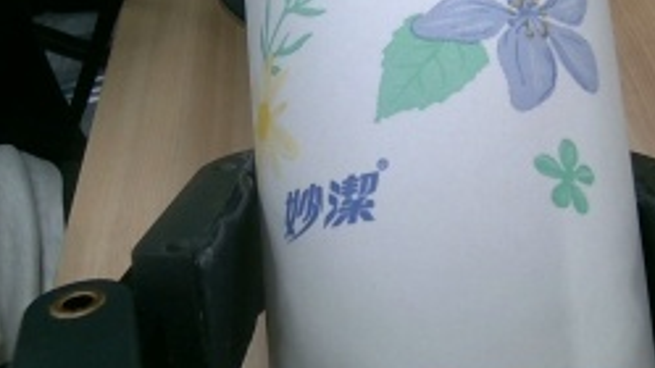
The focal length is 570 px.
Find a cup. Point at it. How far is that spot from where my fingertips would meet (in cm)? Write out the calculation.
Where the fingertips would meet: at (430, 193), depth ≈ 11.2 cm
Cup: at (448, 82), depth ≈ 7.3 cm
Ahead = object depth − fingertip depth = 7.3 − 11.2 = -3.9 cm
Right of the fingertips ≈ -0.1 cm
Down from the fingertips ≈ -1.6 cm
Straight-line distance = √(ahead² + right² + down²) = √((-3.9)² + (-0.1)² + (-1.6)²) = 4.2 cm
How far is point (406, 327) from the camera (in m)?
0.069
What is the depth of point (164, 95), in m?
0.306
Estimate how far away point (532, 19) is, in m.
0.076
